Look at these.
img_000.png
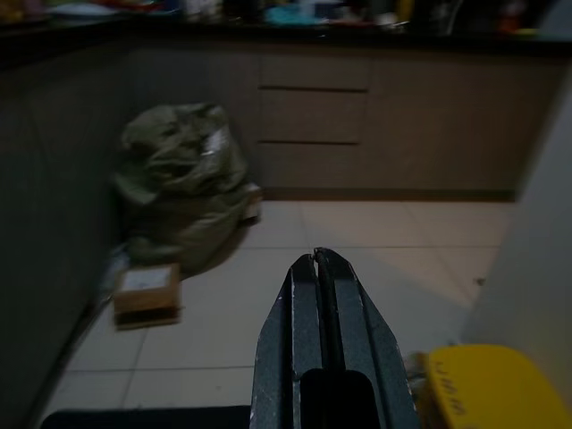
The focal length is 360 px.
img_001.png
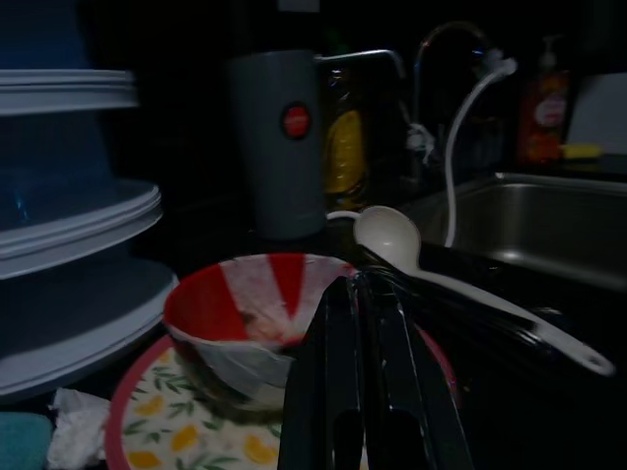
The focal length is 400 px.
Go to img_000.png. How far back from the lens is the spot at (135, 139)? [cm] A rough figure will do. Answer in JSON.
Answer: {"result_cm": 120}
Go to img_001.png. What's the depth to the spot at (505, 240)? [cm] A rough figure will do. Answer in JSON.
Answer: {"result_cm": 90}
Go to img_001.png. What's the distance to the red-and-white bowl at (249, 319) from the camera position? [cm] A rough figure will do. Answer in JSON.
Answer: {"result_cm": 31}
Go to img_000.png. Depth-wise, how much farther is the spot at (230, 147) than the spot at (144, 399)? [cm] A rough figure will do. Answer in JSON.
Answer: {"result_cm": 39}
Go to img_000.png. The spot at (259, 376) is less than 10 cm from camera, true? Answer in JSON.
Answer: {"result": true}
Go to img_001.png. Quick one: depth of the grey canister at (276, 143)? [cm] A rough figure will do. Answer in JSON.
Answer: {"result_cm": 50}
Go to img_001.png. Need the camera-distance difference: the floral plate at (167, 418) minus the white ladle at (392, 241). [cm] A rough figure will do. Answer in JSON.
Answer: {"result_cm": -20}
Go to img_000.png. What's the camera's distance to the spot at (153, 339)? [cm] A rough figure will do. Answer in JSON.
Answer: {"result_cm": 109}
